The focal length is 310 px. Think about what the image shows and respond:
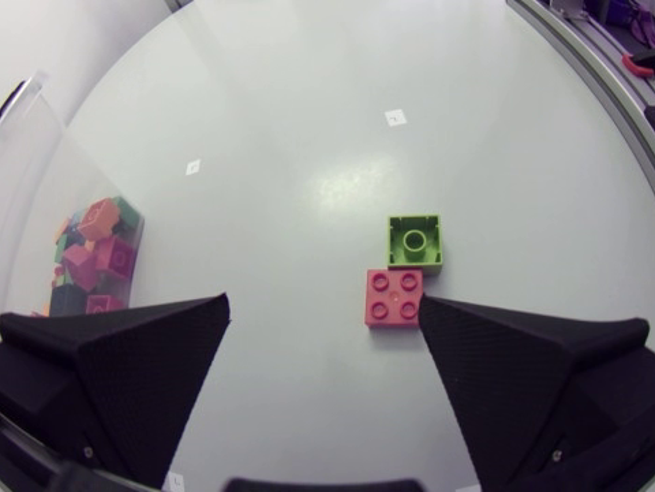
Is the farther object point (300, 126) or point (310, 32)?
point (310, 32)

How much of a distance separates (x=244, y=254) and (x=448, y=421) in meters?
0.177

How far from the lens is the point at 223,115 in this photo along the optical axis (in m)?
0.300

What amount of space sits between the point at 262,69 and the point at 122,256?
0.261m

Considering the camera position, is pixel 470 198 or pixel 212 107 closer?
pixel 470 198

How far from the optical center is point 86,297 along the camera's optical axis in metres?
0.181

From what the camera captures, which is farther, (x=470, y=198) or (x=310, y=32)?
(x=310, y=32)

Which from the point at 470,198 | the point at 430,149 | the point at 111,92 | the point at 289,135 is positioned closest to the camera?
the point at 470,198

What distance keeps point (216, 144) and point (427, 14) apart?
1.018 ft

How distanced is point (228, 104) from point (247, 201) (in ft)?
0.472

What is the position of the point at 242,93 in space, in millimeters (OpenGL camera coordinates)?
(-96, 169, -307)

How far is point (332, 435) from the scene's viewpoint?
0.160 metres

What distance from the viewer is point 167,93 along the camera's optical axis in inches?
14.36

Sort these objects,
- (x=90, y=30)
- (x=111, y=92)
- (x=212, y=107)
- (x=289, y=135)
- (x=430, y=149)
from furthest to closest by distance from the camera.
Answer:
(x=90, y=30)
(x=111, y=92)
(x=212, y=107)
(x=289, y=135)
(x=430, y=149)

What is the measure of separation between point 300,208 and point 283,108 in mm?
120

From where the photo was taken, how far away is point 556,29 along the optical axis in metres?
0.211

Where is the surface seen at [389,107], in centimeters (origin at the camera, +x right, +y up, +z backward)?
(5.5, 11.9, -24.6)

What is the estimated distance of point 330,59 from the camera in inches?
11.65

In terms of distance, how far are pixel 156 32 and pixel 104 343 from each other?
0.847 m

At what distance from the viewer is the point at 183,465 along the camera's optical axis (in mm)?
167

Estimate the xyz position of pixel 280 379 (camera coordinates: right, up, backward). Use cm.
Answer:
(-2.9, -8.4, -18.1)

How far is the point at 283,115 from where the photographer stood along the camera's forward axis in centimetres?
27.3

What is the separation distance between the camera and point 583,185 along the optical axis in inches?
6.87
